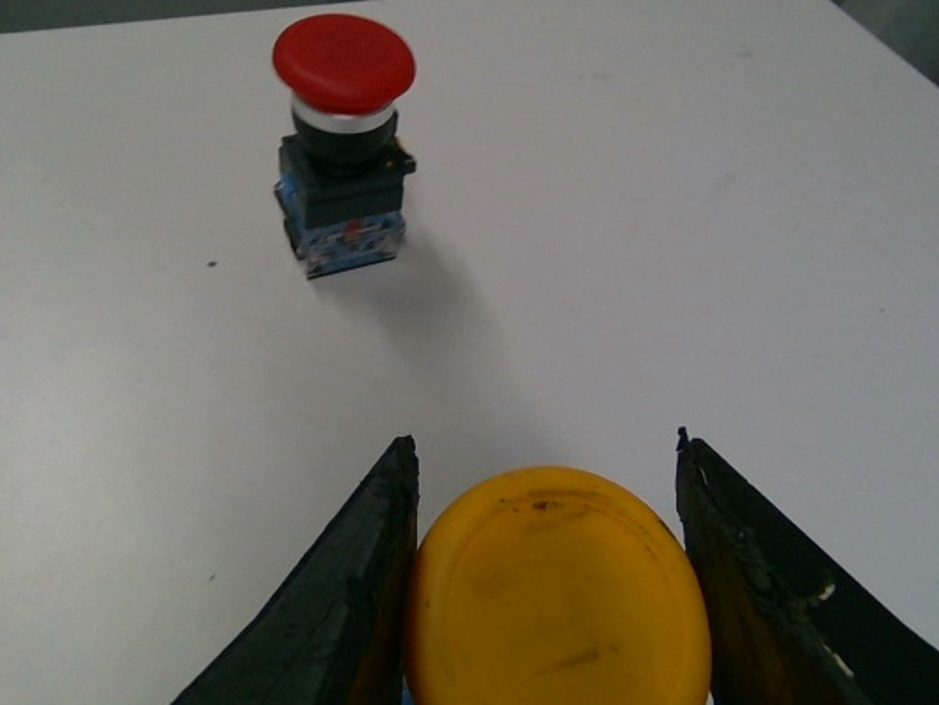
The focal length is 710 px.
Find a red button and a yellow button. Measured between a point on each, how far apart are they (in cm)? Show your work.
Red button: pixel (347, 64), depth ≈ 18.6 cm
Yellow button: pixel (554, 606), depth ≈ 7.9 cm
Offset in the image plane ≈ 10.6 cm
Depth offset = 18.6 - 7.9 = 10.7 cm
Straight-line distance = √(offset in the image plane² + depth offset²) = √(10.6² + 10.7²) = 15.1 cm
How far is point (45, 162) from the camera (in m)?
0.245
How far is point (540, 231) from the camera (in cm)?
27.0
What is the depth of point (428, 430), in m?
0.211
